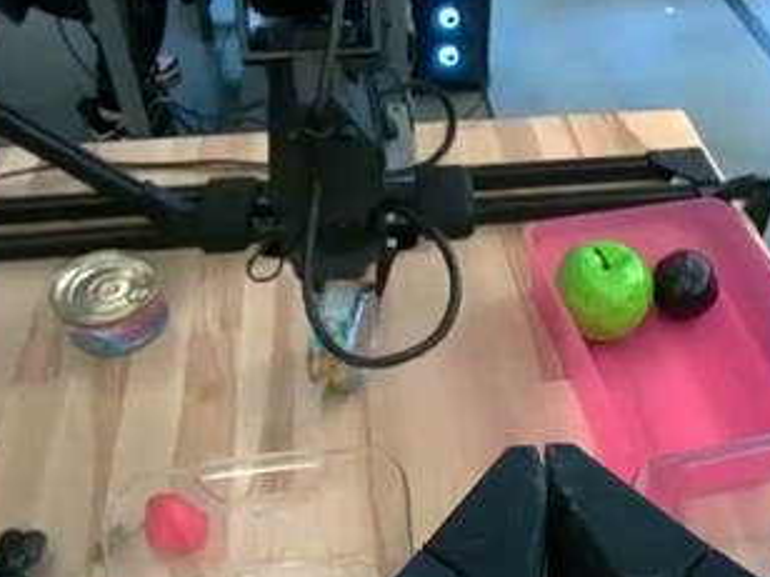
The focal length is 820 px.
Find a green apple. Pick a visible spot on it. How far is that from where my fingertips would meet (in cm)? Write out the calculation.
Where the fingertips would meet: pixel (560, 489), depth ~ 10.9 cm
Green apple: pixel (603, 273), depth ~ 64.3 cm
Ahead = object depth - fingertip depth = 64.3 - 10.9 = 53.4 cm
Right of the fingertips ~ 8.6 cm
Down from the fingertips ~ -7.9 cm
Total distance = sqrt(ahead**2 + right**2 + down**2) = sqrt(53.4**2 + 8.6**2 + (-7.9)**2) = 54.7 cm
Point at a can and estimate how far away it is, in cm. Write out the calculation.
Position in the image: (111, 308)
Edges: (66, 324), (155, 280)
Size in the image = sqrt((155 - 66)**2 + (324 - 280)**2) = 99 px
True size ~ 7.5 cm
Depth = focal length * true size / size in the image = 820 * 7.5 / 99 = 62.1 cm
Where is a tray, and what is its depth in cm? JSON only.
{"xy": [716, 380], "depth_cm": 66.3}
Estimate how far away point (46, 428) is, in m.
0.61
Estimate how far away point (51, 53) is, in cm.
267.0
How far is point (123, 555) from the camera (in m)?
0.54
